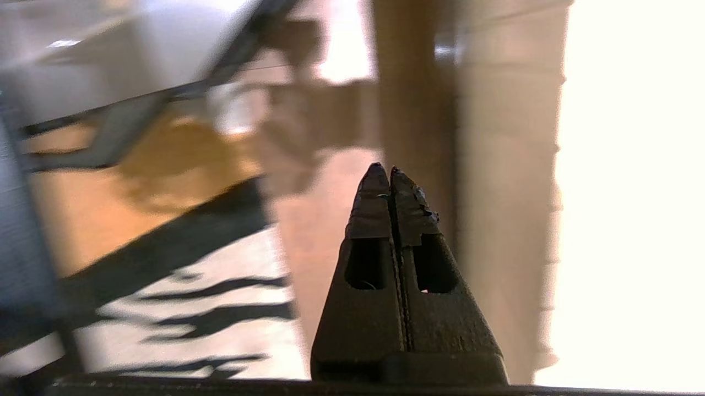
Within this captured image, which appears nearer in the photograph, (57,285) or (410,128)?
(410,128)

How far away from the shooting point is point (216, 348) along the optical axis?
2.205 ft

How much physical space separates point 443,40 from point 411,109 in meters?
0.098

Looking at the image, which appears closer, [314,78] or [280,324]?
[314,78]

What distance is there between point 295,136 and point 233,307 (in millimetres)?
334

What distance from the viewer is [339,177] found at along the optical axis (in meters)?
0.547

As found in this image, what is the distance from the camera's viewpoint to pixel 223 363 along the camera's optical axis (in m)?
0.685

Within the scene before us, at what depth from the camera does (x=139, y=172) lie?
54.8cm

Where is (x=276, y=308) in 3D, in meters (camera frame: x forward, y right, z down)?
(0.636, -0.138, 0.201)

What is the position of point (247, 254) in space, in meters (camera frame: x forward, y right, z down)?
(0.596, -0.179, 0.097)

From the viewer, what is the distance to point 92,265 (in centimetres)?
61.7

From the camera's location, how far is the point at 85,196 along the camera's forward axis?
568 mm

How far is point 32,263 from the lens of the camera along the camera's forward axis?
62.9 cm

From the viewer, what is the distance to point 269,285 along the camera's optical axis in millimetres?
618

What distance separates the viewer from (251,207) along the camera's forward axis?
1.849 feet

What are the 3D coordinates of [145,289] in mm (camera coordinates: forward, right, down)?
(628, -372, 164)

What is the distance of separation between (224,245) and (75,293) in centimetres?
31.7

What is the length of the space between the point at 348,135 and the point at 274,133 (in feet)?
0.360

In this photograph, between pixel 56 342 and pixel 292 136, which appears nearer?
pixel 292 136

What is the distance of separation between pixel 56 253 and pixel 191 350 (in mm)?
293

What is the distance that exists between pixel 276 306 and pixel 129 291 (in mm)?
267
